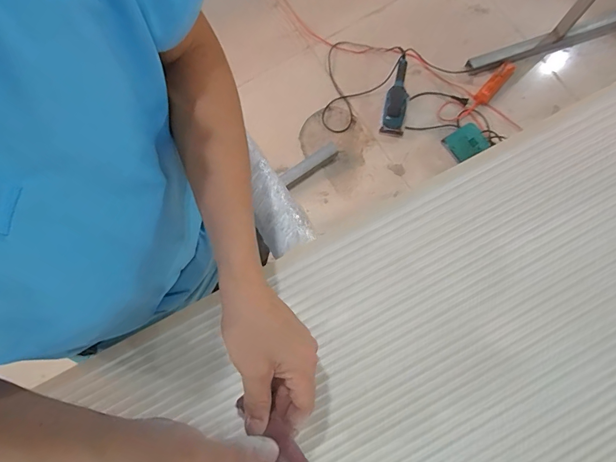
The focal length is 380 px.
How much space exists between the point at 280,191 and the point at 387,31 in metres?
1.773

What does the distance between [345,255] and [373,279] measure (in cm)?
4.5

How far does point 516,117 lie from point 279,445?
1589 mm

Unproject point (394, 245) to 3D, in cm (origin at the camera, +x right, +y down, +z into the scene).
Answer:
(10.5, 1.8, 45.4)

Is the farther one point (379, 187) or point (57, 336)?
point (379, 187)

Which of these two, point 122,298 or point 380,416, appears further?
point 380,416

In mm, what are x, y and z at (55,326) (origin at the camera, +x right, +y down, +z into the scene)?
(-208, 79, 311)

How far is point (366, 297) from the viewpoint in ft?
1.453

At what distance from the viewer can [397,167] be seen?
149.2 cm

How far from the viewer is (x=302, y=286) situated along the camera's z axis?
44.7cm

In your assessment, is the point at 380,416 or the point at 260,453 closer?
the point at 260,453

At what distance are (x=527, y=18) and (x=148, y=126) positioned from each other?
6.078 ft

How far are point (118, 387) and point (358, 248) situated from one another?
12.33 inches

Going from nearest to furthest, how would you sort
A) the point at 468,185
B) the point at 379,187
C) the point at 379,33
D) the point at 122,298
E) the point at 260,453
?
the point at 260,453
the point at 122,298
the point at 468,185
the point at 379,187
the point at 379,33

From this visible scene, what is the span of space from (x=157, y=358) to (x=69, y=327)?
13.0 cm

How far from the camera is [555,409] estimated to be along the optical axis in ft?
1.339

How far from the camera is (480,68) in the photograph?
5.091 ft

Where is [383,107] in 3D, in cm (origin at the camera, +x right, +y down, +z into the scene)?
(29.7, -48.8, 147.5)

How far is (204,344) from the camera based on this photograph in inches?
17.16

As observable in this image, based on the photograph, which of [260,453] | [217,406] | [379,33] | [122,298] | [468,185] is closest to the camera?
[260,453]

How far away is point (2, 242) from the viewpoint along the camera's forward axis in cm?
21.5

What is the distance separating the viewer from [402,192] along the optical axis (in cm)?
145.1

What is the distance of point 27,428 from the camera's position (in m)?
0.306
